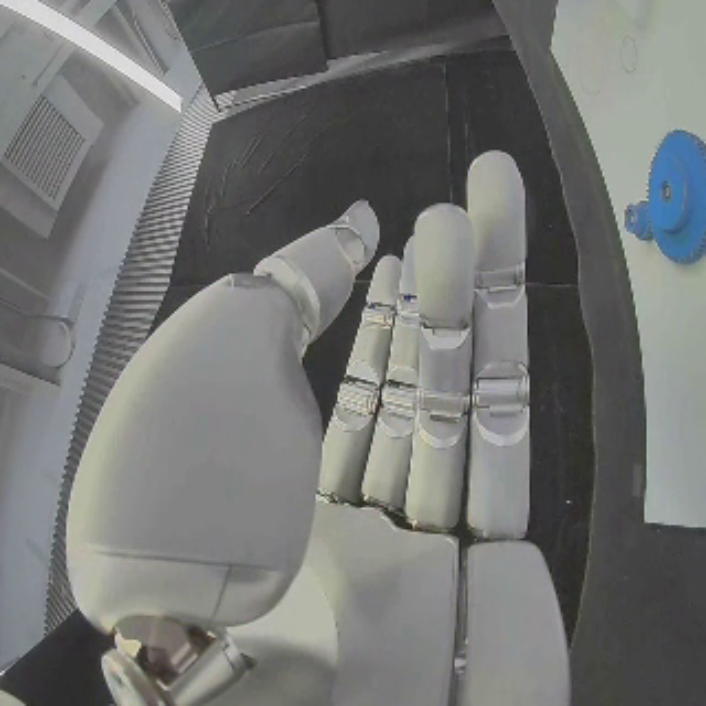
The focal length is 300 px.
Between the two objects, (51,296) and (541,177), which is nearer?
(541,177)

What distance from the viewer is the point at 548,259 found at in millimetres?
690

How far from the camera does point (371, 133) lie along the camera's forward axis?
96.9 cm

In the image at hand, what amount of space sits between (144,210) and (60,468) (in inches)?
46.06

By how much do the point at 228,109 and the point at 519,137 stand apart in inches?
56.86

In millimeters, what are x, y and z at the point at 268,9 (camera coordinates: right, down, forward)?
(-296, -1116, 871)

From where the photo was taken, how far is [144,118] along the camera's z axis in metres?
1.68

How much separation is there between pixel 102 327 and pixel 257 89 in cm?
127.4

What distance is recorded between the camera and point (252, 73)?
1121mm

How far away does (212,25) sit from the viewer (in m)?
0.89

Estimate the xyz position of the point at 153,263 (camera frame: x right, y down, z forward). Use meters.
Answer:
(-0.899, -0.322, 1.143)

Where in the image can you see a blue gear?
(678, 195)

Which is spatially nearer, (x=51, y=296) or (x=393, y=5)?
(x=393, y=5)

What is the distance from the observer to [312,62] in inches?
43.21

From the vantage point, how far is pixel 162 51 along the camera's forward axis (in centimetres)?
187.8

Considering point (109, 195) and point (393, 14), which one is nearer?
point (393, 14)

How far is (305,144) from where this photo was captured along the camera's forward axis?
1.05 m

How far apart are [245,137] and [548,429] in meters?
1.44
